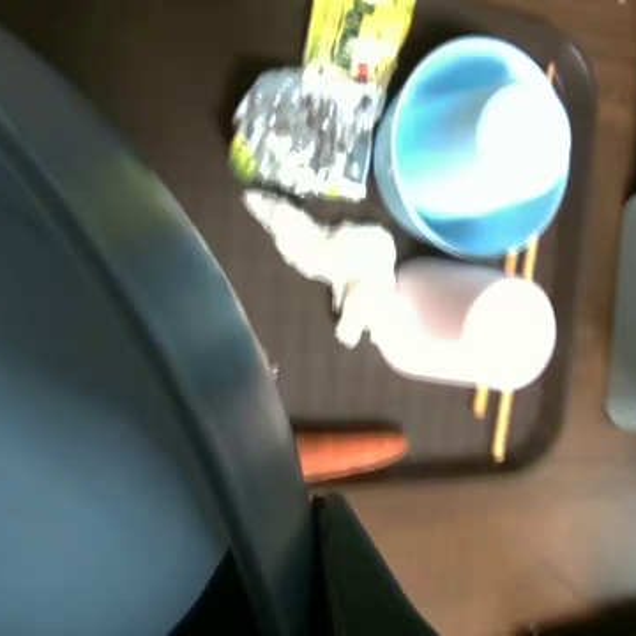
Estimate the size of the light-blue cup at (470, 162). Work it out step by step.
Actual span ≈ 12.2 cm
Opposite edges: (419, 239), (536, 64)
Apparent span = √((536 - 419)² + (239 - 64)²) = 211 px
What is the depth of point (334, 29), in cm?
31.9
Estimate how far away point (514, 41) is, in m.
0.373
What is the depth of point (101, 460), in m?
0.120
